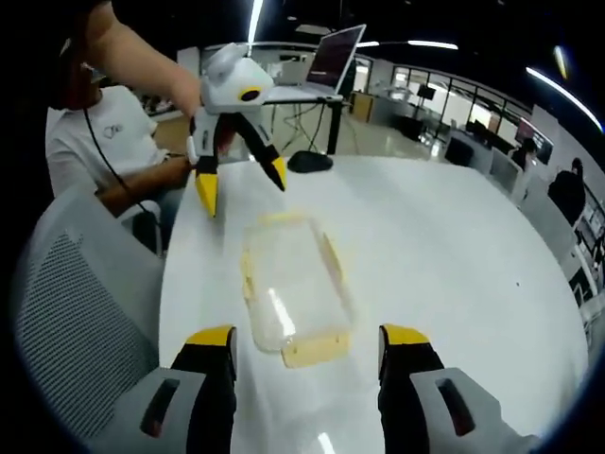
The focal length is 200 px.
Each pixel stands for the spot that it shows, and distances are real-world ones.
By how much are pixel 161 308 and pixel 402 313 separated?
11.24 inches

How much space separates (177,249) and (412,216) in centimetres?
40.4

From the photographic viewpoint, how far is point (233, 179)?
0.382 metres

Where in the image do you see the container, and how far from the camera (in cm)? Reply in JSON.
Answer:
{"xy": [293, 284], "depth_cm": 22.5}

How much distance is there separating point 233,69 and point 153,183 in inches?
20.04

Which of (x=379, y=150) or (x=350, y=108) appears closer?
(x=379, y=150)

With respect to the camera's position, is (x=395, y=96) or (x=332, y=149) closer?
(x=332, y=149)

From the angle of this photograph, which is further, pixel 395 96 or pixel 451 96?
pixel 395 96

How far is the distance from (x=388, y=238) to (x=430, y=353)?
242 mm

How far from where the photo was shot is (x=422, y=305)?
212mm

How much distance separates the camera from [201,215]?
0.297m

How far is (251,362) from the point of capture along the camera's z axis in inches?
6.18

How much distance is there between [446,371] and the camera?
49 mm

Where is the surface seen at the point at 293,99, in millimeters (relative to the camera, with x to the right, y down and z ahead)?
(-32, -348, 438)

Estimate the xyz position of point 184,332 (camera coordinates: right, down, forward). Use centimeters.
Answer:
(-12.9, 10.6, 16.6)

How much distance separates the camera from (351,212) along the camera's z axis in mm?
332

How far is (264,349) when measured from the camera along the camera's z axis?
0.168 meters

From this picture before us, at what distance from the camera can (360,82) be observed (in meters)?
3.929

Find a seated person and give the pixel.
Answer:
(95, 132)

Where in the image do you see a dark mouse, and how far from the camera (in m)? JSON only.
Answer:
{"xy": [310, 161], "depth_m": 0.413}

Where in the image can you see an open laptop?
(331, 59)
